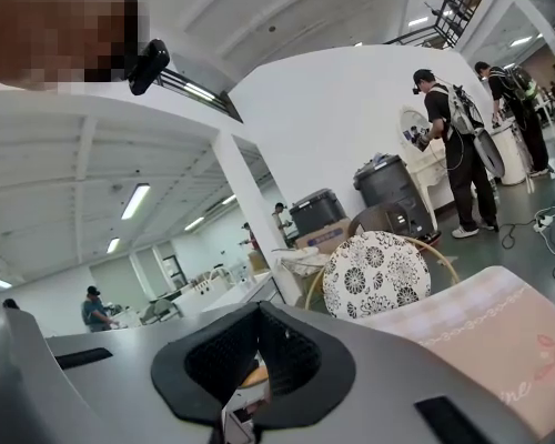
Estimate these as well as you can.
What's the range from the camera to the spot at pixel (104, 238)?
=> ~279.5 centimeters
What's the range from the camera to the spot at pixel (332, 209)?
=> ~177.3 centimeters
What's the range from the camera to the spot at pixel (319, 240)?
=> ~166.6 centimeters
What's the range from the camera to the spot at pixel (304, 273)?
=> ~122.1 centimeters
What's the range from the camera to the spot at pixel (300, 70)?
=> ~212.5 centimeters
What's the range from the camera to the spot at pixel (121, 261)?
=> ~371.4 centimeters
